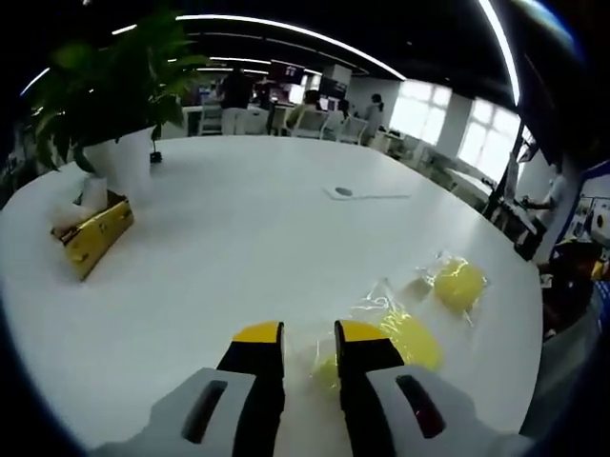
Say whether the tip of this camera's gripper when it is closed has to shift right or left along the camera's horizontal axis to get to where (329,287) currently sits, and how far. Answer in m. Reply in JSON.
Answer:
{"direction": "right", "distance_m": 0.026}

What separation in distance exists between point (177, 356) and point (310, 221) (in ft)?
0.88

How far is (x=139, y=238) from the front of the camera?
0.21m

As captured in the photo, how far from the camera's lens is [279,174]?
1.547 ft

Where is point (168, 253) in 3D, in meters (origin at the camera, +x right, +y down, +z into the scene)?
(-0.174, 0.031, 0.205)

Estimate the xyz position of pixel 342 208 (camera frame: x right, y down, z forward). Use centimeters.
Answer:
(6.6, -4.0, 38.9)

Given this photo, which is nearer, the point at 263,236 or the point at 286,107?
the point at 263,236

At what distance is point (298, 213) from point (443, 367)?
1.025ft

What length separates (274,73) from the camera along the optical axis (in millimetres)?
2477

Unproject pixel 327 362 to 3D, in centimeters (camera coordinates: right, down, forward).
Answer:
(1.6, 11.5, 14.6)

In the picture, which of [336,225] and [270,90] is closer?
[336,225]

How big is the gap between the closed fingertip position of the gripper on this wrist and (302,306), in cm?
7.6

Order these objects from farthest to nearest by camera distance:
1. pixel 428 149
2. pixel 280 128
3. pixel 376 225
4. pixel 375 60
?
pixel 428 149 → pixel 375 60 → pixel 280 128 → pixel 376 225

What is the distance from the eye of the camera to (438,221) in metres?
0.46

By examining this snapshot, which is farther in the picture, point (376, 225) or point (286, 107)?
point (286, 107)

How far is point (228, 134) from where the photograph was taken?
7.658 ft

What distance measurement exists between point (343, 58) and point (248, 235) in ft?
21.21

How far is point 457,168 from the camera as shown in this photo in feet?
11.98

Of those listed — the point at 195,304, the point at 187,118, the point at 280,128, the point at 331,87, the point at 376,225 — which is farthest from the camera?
the point at 331,87

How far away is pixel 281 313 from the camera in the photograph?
183mm

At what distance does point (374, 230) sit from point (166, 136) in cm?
292.5

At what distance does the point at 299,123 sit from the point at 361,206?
7.613 ft

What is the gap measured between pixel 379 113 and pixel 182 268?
12.716ft

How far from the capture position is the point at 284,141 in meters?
0.81

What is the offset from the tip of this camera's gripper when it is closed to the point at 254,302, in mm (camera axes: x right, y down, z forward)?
(-52, 23, 62)

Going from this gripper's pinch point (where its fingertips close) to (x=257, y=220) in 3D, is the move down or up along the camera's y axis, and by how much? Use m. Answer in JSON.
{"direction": "up", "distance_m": 0.063}

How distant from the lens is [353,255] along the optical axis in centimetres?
27.7
